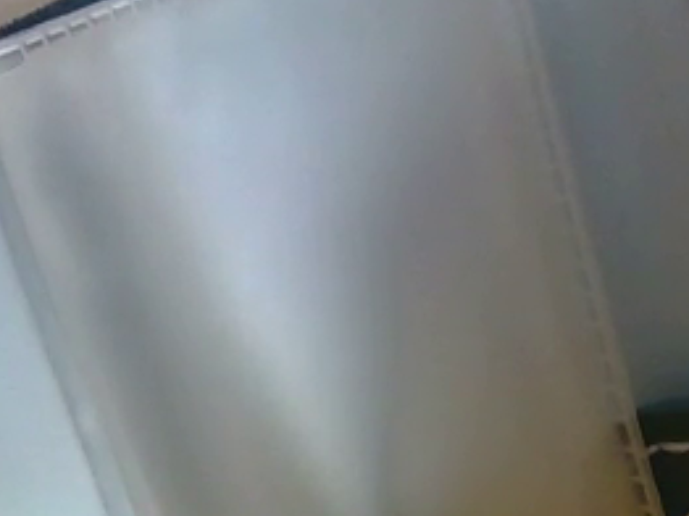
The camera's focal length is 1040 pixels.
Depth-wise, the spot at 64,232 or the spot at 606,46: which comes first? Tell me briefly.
The spot at 606,46 is closer to the camera.
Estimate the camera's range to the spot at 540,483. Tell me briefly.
I'd say 76 millimeters.
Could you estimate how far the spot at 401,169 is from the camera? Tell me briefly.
The camera is 75 millimeters from the spot at 401,169.
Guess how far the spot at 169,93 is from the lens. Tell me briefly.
Its depth is about 85 millimeters.
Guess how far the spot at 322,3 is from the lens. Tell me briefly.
That's 75 millimeters.
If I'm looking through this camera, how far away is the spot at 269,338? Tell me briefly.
Looks like 86 millimeters.
